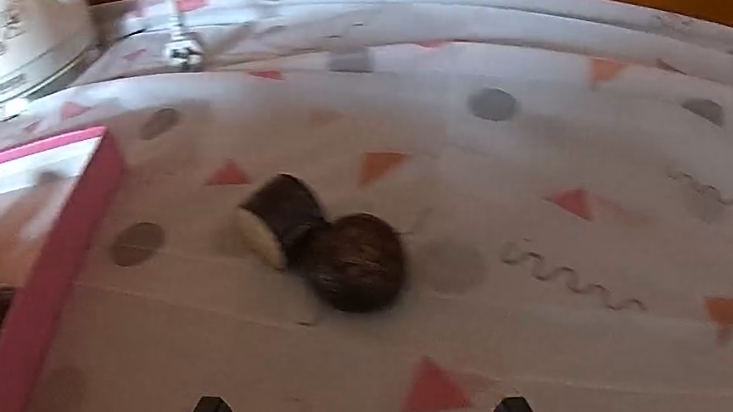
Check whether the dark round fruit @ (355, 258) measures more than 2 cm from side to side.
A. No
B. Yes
B
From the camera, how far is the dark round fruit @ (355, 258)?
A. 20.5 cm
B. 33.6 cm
A
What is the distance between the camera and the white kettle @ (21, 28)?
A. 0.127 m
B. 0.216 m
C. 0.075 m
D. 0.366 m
D
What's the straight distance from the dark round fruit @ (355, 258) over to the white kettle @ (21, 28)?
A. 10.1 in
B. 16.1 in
B
